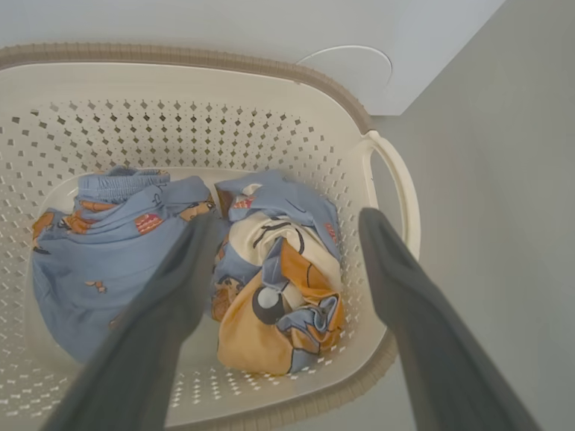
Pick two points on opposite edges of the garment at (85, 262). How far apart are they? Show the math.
Actual size ≈ 14.5 cm
Opposite edges: (42, 313), (163, 173)
Apparent size = √((163 − 42)² + (313 − 173)²) = 185 px
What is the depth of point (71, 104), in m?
0.268
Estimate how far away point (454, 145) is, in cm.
47.0
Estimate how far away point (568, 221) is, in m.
0.466
